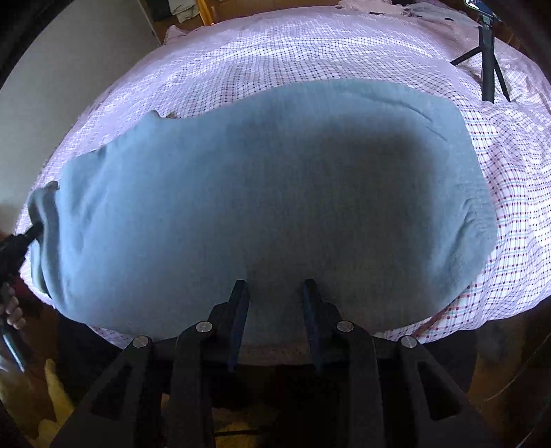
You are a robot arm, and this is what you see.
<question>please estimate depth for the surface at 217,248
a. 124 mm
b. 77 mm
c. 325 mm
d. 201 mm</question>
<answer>a</answer>
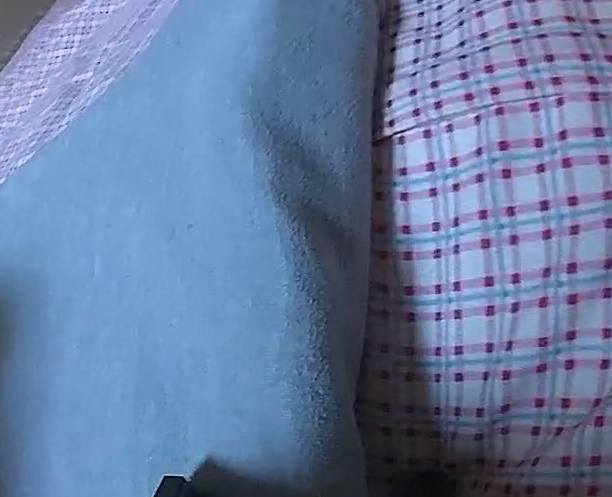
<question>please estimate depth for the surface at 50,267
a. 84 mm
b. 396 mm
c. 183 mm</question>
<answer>c</answer>
